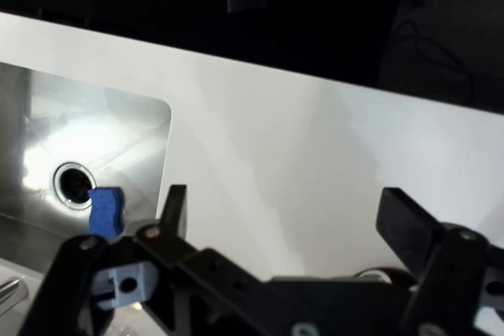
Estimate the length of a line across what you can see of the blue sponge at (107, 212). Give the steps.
Real size ≈ 7.2 cm
Edge pixels: (91, 212), (121, 212)
Size in pixels = 121 − 91 = 30 px
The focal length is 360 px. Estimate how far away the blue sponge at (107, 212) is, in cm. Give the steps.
Distance = focal length × real size ÷ size in pixels = 360 × 7.2 ÷ 30 = 86.4 cm
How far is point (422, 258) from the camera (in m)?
0.129
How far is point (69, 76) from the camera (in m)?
0.595
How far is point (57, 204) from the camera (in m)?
0.877
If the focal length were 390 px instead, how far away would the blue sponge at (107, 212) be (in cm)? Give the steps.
Distance = focal length × real size ÷ size in pixels = 390 × 7.2 ÷ 30 = 93.6 cm
